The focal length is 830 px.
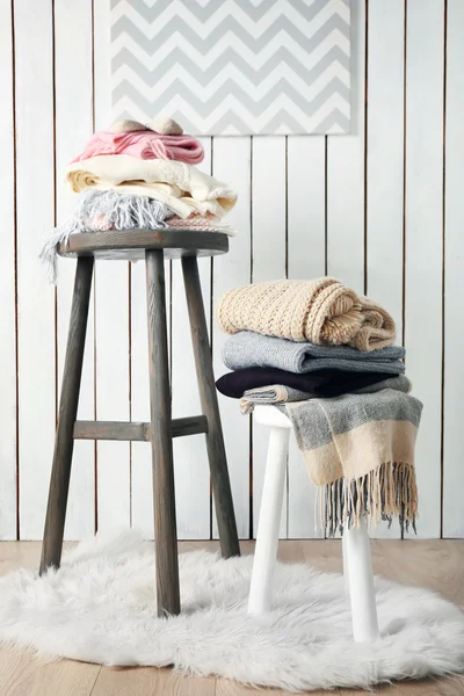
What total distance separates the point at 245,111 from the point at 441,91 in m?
0.48

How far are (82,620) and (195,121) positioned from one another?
3.83 feet

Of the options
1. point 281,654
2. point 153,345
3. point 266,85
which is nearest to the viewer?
point 281,654

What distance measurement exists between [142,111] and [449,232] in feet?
2.60

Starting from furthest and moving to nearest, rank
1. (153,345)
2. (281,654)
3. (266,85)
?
(266,85) > (153,345) > (281,654)

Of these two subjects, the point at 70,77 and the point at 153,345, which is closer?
the point at 153,345

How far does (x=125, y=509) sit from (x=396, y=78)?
48.4 inches

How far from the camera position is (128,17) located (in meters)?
1.96

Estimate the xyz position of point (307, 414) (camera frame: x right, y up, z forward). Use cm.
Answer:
(11, -10, 125)

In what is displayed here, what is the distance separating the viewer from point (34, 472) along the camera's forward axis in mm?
2021

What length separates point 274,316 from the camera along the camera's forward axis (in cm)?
133

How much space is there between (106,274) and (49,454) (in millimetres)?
460

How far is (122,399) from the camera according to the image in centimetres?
202

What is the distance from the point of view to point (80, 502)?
2023 millimetres

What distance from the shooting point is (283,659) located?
3.86 ft

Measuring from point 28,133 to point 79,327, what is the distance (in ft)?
2.00

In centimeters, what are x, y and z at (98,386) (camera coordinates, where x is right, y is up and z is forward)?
(-33, -9, 202)

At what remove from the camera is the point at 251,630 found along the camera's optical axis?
128 centimetres

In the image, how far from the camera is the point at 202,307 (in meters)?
1.74

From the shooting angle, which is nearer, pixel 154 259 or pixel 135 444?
pixel 154 259

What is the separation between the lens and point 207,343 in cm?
173

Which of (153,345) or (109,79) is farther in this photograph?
(109,79)

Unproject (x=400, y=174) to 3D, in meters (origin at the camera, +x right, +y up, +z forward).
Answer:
(0.41, 0.42, 2.00)
